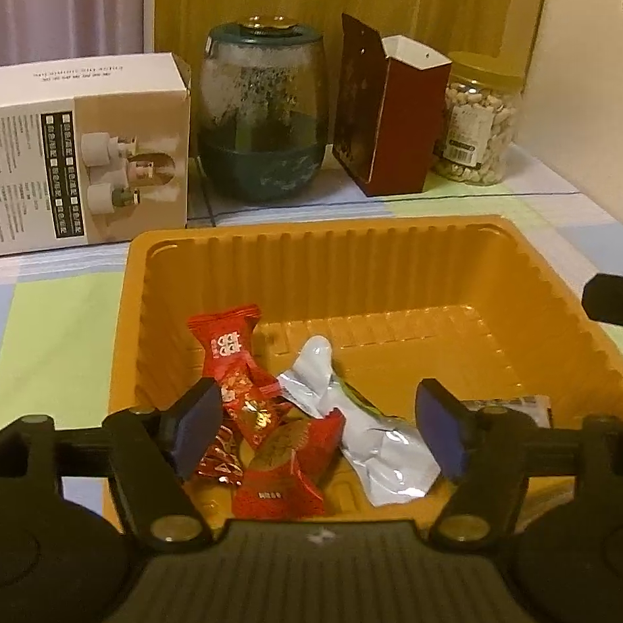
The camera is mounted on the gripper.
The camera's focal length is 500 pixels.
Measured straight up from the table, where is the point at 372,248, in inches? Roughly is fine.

2

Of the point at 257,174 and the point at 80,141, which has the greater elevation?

point at 80,141

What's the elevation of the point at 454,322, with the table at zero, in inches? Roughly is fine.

0

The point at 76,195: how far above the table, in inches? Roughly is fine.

2

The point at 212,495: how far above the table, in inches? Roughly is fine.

0

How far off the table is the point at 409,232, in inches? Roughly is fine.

2

